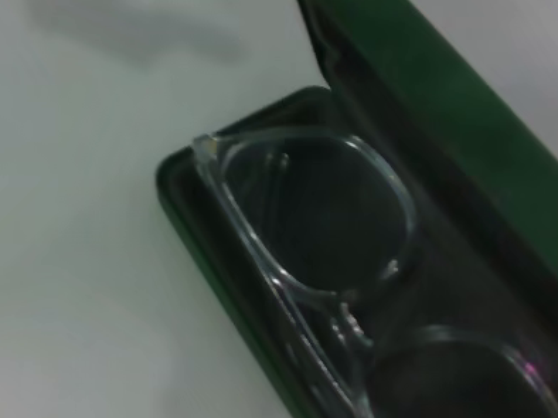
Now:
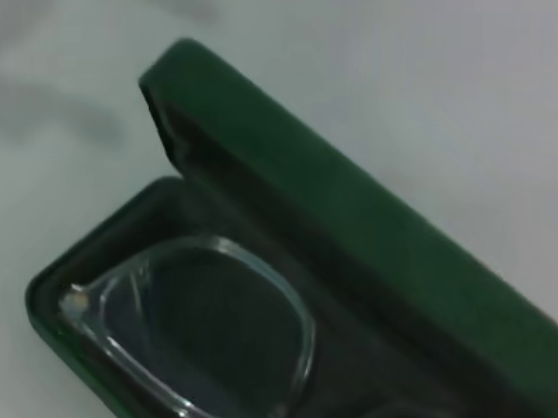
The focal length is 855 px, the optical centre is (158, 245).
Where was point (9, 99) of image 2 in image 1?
[132, 36]
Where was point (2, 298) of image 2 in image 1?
[133, 219]
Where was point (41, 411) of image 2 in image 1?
[174, 320]
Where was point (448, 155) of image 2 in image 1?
out of view
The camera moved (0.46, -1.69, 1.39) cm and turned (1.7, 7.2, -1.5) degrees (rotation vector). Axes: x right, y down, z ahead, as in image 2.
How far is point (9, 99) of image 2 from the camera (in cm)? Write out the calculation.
In image 1: (132, 36)
Lens distortion: small
Corrected for the turn = (132, 36) rotated by (-1.7, -7.2, 1.5) degrees = (29, 58)
Parallax in y = 58 - 99 = -41 px
Pixels from centre = 58 - 245 = -187 px
Depth = (focal length · move down - pixels from centre · move ahead) / parallax = (855 · (-1.69) - (-187) · 1.39) / (-41) = (-1444.95 - (-259.93)) / (-41) = -1185.02 / (-41) = 28.9 cm
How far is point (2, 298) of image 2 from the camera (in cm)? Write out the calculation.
In image 1: (133, 219)
Lens distortion: small
Corrected for the turn = (133, 219) rotated by (-1.7, -7.2, 1.5) degrees = (25, 242)
Parallax in y = 242 - 298 = -56 px
Pixels from centre = 242 - 245 = -3 px
Depth = (focal length · move down - pixels from centre · move ahead) / parallax = (855 · (-1.69) - (-3) · 1.39) / (-56) = (-1444.95 - (-4.17)) / (-56) = -1440.78 / (-56) = 25.7 cm
